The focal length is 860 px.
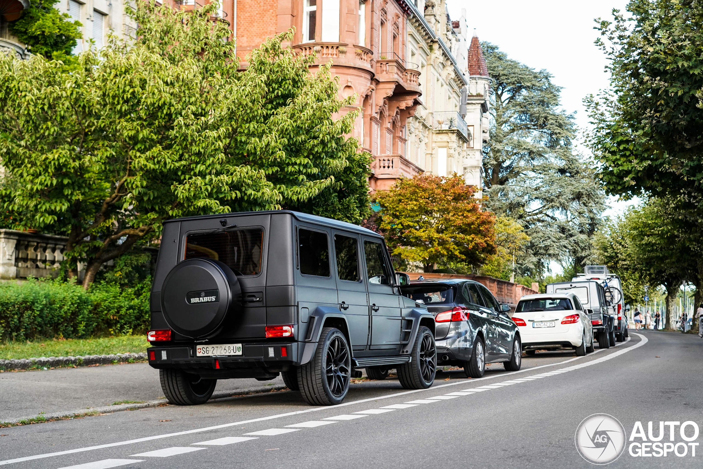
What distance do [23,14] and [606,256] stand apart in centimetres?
5235

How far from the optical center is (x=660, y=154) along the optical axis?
24.7 metres

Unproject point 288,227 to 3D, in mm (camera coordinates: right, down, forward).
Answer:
(-744, -84, 10125)

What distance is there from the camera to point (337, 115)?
33.6 m

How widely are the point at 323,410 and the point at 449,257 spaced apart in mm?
27030

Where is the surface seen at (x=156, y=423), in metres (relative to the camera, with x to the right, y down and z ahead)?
(-2.09, 2.02, 9.20)

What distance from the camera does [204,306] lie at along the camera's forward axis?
32.5ft

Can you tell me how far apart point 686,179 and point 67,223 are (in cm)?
1721

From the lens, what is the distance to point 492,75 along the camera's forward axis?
66062mm

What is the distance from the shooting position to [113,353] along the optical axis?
16.1 metres

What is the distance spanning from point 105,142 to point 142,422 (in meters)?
11.7

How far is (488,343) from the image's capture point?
16.0m

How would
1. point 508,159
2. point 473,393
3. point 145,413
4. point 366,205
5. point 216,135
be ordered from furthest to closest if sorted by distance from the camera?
point 508,159 > point 366,205 > point 216,135 > point 473,393 > point 145,413

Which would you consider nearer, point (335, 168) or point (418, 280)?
point (418, 280)

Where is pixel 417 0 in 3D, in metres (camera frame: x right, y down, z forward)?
(3.74, -13.17, 48.53)

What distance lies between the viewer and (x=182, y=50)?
23906 mm

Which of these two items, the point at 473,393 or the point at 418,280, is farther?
the point at 418,280

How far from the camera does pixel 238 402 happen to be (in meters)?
11.6

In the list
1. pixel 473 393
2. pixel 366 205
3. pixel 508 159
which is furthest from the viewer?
pixel 508 159

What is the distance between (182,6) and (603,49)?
17.6 metres

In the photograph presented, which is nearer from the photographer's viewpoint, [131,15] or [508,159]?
[131,15]

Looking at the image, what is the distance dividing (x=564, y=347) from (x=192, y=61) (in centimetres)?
1212

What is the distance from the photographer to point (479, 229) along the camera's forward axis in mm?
35906
